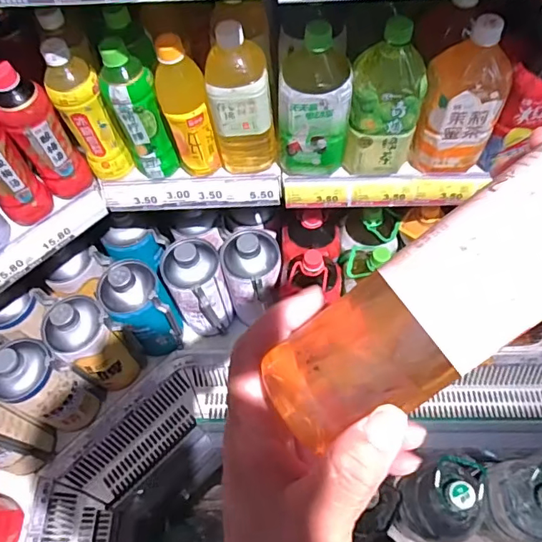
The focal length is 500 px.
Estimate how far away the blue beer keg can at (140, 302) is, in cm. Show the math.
Opposite edges: (115, 262), (167, 354)
Actual size ≈ 19.4 cm
Size in pixels = √((167 - 115)² + (354 - 262)²) = 106 px
Distance from the camera = focal length × actual size / size in pixels = 500 × 19.4 / 106 = 91.5 cm
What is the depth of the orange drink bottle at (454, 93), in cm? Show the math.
Opposite edges: (482, 14), (449, 173)
Actual size ≈ 20.6 cm
Size in pixels = √((482 - 449)² + (173 - 14)²) = 162 px
Distance from the camera = focal length × actual size / size in pixels = 500 × 20.6 / 162 = 63.6 cm
